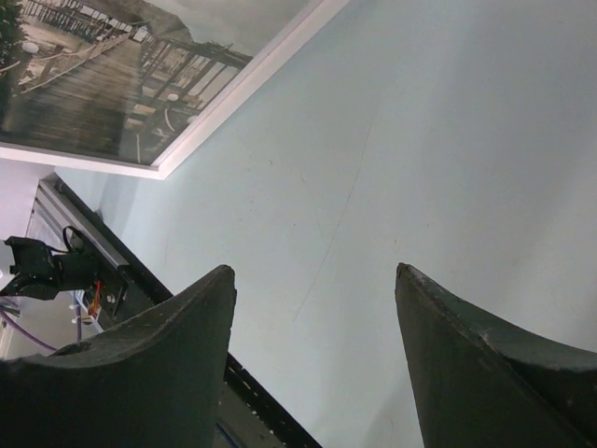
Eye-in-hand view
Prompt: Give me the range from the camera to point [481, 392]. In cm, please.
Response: approx. 7.0 cm

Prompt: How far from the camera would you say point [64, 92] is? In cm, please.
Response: approx. 42.6 cm

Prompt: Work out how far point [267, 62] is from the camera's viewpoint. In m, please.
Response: approx. 0.480 m

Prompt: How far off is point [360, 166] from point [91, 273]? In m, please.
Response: approx. 0.532 m

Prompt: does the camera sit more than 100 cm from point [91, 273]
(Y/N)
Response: N

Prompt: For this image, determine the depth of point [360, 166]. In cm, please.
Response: approx. 41.3 cm

